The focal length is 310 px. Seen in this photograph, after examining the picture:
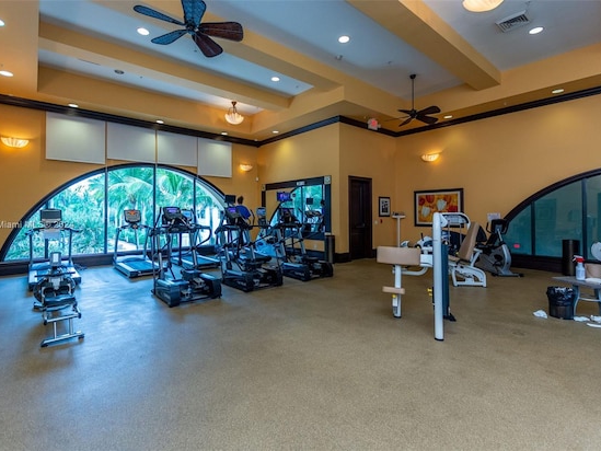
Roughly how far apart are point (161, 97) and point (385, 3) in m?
6.46

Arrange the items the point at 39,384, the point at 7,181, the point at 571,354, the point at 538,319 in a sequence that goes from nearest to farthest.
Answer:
the point at 39,384 < the point at 571,354 < the point at 538,319 < the point at 7,181

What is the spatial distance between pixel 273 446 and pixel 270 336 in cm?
168

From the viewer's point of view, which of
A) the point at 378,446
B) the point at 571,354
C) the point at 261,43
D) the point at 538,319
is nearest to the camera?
the point at 378,446

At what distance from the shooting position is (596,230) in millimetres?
7229

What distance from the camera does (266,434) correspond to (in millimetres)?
1946

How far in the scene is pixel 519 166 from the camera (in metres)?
8.19

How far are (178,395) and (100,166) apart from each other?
26.0ft

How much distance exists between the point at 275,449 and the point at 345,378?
97 cm

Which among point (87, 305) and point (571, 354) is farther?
point (87, 305)

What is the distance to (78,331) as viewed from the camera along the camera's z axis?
3578mm

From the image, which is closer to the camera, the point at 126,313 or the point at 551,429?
the point at 551,429

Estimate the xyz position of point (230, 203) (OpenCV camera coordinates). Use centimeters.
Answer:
(-149, -47, 650)

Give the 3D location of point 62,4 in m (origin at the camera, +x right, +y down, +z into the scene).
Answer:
(-3.68, -3.41, 4.64)

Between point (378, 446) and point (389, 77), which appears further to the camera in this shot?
point (389, 77)

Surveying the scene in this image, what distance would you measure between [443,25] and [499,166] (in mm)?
4468

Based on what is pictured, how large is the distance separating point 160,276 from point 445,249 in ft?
14.9

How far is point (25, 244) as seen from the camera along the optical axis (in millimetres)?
7257

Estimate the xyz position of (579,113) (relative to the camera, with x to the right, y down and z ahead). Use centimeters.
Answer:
(628, -253, 740)

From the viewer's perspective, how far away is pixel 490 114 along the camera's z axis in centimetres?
859

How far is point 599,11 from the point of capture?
5.46 metres

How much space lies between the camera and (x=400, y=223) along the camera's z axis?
1048 centimetres

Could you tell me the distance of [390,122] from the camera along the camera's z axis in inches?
378
